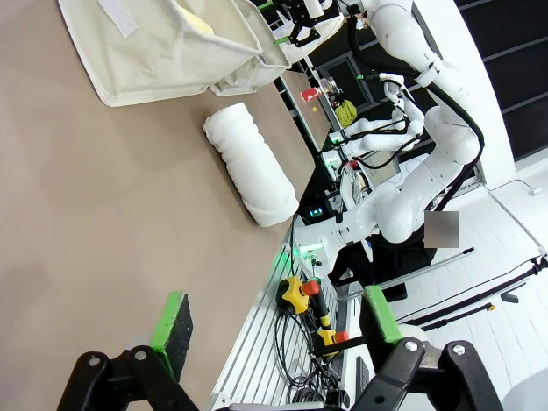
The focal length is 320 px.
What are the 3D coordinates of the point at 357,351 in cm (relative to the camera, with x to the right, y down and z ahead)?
(31.0, 54.1, 106.3)

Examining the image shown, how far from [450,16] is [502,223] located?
273.8 centimetres

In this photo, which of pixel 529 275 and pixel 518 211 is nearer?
pixel 529 275

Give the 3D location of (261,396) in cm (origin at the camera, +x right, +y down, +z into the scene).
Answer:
(-2.5, 40.5, 59.0)

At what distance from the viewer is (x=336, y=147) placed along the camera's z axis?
223.1cm

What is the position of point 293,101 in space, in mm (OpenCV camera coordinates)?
(129, -695, 2037)

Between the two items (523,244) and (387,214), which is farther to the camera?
(523,244)

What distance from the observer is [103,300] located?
0.772 ft

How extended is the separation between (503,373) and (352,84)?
394.4cm

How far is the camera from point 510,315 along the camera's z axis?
6.729 feet

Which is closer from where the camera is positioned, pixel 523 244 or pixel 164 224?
pixel 164 224

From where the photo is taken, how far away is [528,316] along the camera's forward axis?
191.6cm

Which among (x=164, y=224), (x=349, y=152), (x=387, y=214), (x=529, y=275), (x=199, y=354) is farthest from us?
(x=349, y=152)

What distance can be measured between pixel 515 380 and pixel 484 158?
305.2cm

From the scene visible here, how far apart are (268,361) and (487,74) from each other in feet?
14.621

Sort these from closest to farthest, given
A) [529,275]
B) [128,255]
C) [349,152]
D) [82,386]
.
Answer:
[82,386], [128,255], [529,275], [349,152]

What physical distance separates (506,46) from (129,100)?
187.35 inches

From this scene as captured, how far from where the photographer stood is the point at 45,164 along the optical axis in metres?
0.226

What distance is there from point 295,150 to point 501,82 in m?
4.088

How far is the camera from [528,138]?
340.2 cm

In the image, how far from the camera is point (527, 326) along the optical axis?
6.088 feet

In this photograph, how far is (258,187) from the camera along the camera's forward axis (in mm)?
501

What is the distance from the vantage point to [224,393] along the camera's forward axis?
1.627 feet
